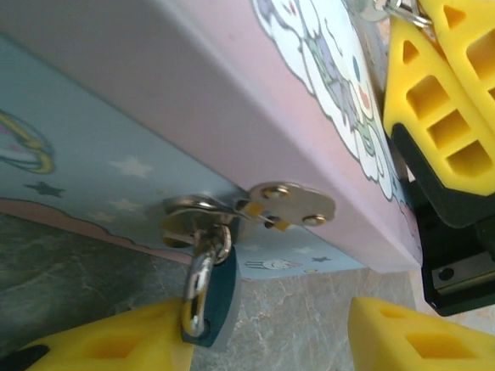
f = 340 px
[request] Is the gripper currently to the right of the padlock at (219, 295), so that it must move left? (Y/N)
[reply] Y
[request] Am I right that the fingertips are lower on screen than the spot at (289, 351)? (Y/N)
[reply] N.
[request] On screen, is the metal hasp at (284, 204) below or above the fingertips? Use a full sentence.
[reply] In the image, the metal hasp at (284, 204) is above the fingertips.
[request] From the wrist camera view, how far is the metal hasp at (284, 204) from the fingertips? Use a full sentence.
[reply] The metal hasp at (284, 204) is located 4.3 centimetres from the end effector's fingertips.
